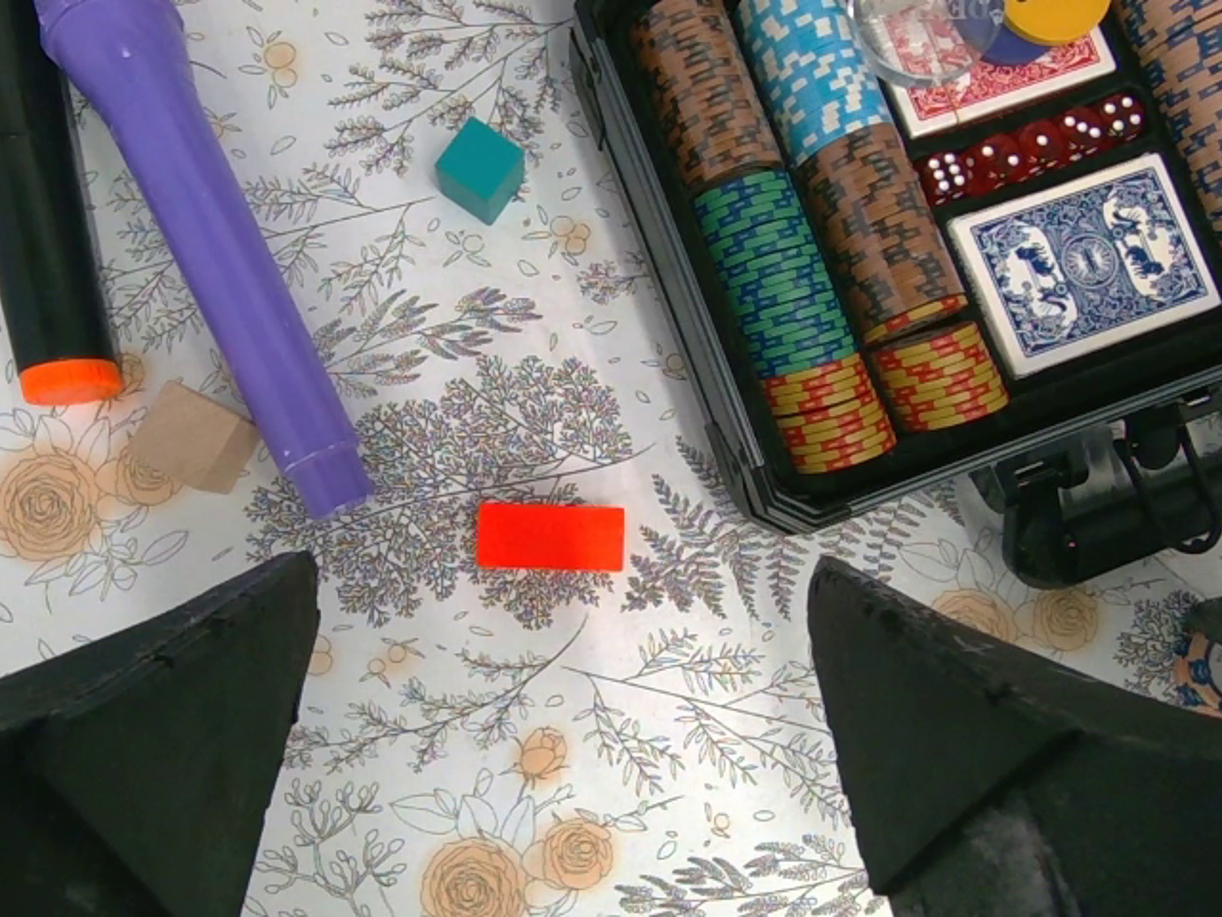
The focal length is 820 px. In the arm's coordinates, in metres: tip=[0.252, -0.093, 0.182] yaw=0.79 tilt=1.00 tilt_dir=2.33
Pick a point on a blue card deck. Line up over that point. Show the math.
Blue card deck: pixel (1089, 272)
Spot straight below the gripper: (540, 572)
Offset right in the picture ≈ 0.209 m
Offset up in the picture ≈ 0.114 m
Picture right, in the arm's axes = (cos(yaw), sin(yaw)) = (cos(0.79), sin(0.79)) = (0.704, 0.710)
Picture up, in the arm's axes = (-sin(yaw), cos(yaw)) = (-0.710, 0.704)
Move = offset right × picture right + offset up × picture up = 0.209 × (0.704, 0.710) + 0.114 × (-0.710, 0.704) = (0.066, 0.229) m
New position = tip + move = (0.252, -0.093) + (0.066, 0.229) = (0.318, 0.136) m
Length of the move = √(0.066² + 0.229²) = 0.238 m
Lined up to begin with (within 0.02 m)? 0.238 ≥ 0.02, so no
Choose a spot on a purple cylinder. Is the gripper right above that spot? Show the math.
Purple cylinder: pixel (115, 39)
Spot straight below the gripper: (540, 572)
Offset right in the picture ≈ -0.153 m
Offset up in the picture ≈ 0.187 m
Picture right, in the arm's axes = (cos(yaw), sin(yaw)) = (cos(0.79), sin(0.79)) = (0.704, 0.710)
Picture up, in the arm's axes = (-sin(yaw), cos(yaw)) = (-0.710, 0.704)
Move = offset right × picture right + offset up × picture up = -0.153 × (0.704, 0.710) + 0.187 × (-0.710, 0.704) = (-0.240, 0.023) m
New position = tip + move = (0.252, -0.093) + (-0.240, 0.023) = (0.012, -0.070) m
Length of the move = √((-0.240)² + 0.023²) = 0.241 m
Lined up (within 0.02 m)? 0.241 ≥ 0.02, so no
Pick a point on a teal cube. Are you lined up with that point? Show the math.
Teal cube: pixel (482, 163)
Spot straight below the gripper: (540, 572)
Offset right in the picture ≈ -0.023 m
Offset up in the picture ≈ 0.153 m
Picture right, in the arm's axes = (cos(yaw), sin(yaw)) = (cos(0.79), sin(0.79)) = (0.704, 0.710)
Picture up, in the arm's axes = (-sin(yaw), cos(yaw)) = (-0.710, 0.704)
Move = offset right × picture right + offset up × picture up = -0.023 × (0.704, 0.710) + 0.153 × (-0.710, 0.704) = (-0.125, 0.091) m
New position = tip + move = (0.252, -0.093) + (-0.125, 0.091) = (0.127, -0.002) m
Length of the move = √((-0.125)² + 0.091²) = 0.155 m
Lined up (within 0.02 m)? 0.155 ≥ 0.02, so no
